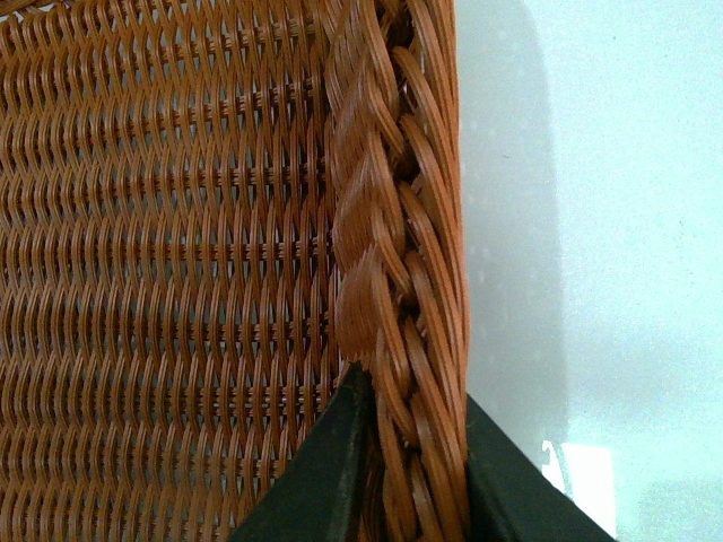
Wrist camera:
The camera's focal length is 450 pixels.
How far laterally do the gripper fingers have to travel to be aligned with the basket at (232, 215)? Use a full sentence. The left-right offset of the basket at (232, 215) with respect to the end effector is 4.9 centimeters left.
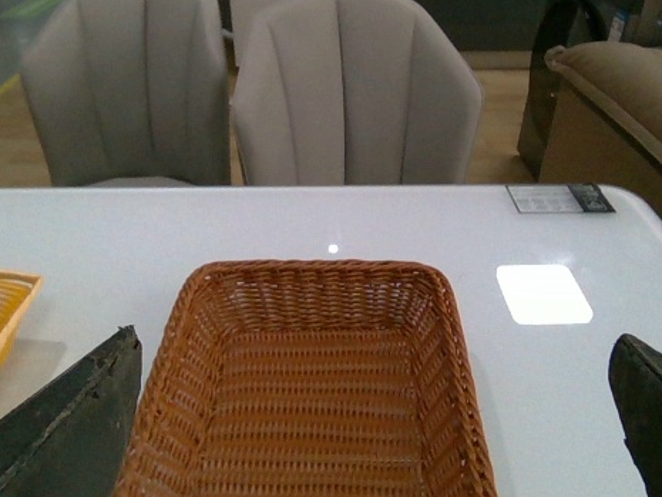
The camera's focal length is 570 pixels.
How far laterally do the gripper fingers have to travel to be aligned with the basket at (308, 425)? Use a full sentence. The left-right offset of the basket at (308, 425) with respect to the end effector is 2.6 centimeters left.
